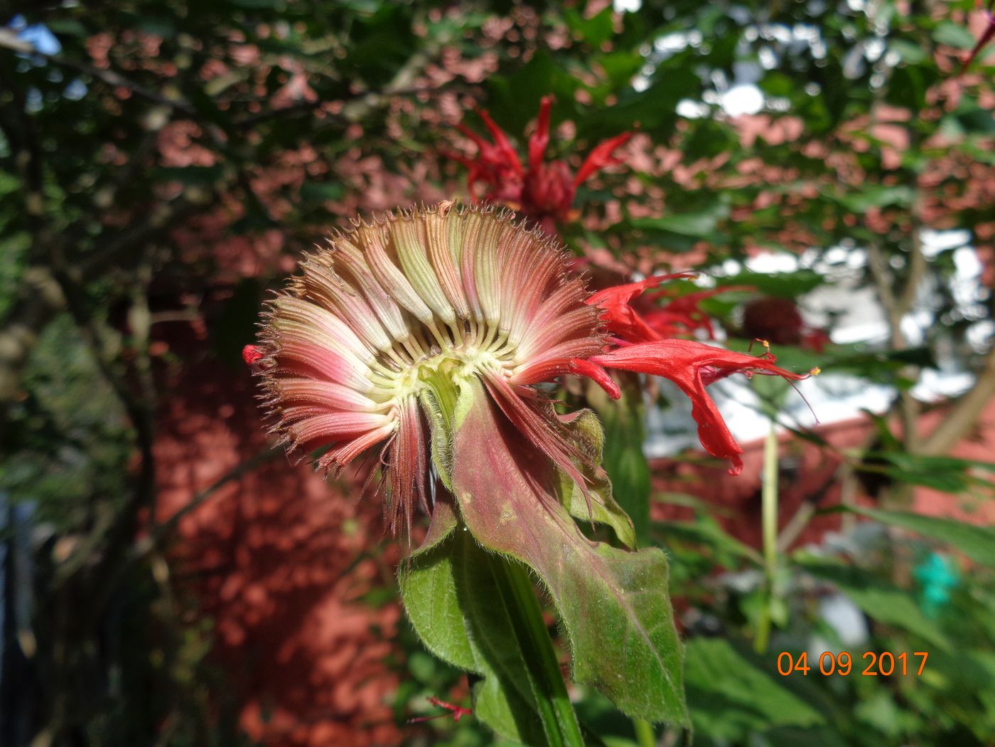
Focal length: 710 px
Q: Farther one, the plant stem at 767,536 or the wilting leaf at 571,565?
A. the wilting leaf
B. the plant stem
A: B. the plant stem
Q: I need the actual distance from the plant stem at 767,536 to the red tubular petal at 694,381, not the on-screen one.
A. 12.0 cm
B. 7.0 cm
A: A. 12.0 cm
Q: How far away from the viewer does the red tubular petal at 694,381 sit?
A. 6.8 cm
B. 14.7 cm
A: A. 6.8 cm
